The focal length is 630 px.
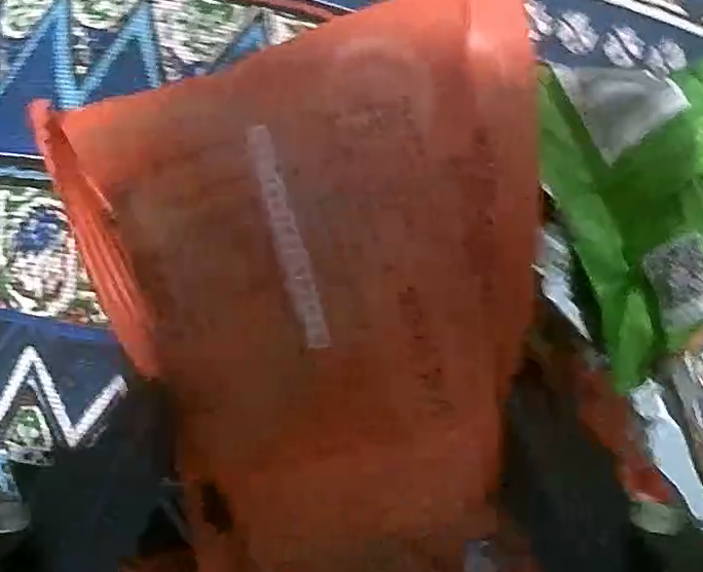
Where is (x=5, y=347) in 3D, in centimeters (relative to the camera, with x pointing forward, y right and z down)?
(11.5, -7.1, 1.4)

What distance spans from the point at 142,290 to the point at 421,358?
0.148 feet

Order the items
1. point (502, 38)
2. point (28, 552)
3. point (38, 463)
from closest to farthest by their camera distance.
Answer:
point (28, 552)
point (502, 38)
point (38, 463)

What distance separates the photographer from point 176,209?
9.2 cm

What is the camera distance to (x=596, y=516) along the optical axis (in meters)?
0.076

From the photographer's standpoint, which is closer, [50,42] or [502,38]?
[502,38]

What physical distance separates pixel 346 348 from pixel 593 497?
44mm

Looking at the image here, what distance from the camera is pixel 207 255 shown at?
94 millimetres

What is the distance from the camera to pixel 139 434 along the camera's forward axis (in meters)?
0.087

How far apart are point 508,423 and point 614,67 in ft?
0.328

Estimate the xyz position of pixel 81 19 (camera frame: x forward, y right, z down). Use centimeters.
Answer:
(12.2, -6.0, -5.9)

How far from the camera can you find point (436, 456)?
10.2cm

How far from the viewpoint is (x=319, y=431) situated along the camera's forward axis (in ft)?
0.329

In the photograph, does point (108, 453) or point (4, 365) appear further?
point (4, 365)

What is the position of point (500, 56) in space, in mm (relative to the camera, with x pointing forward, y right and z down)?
(87, 22, -34)

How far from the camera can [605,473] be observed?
84 mm

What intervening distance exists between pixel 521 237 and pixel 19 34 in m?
0.117

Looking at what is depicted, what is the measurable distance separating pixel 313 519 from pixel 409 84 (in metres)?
0.073

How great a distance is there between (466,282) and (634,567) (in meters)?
0.050

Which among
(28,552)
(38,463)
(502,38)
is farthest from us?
(38,463)

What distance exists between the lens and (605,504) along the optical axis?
0.078 metres

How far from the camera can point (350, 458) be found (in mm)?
102

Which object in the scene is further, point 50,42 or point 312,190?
point 50,42
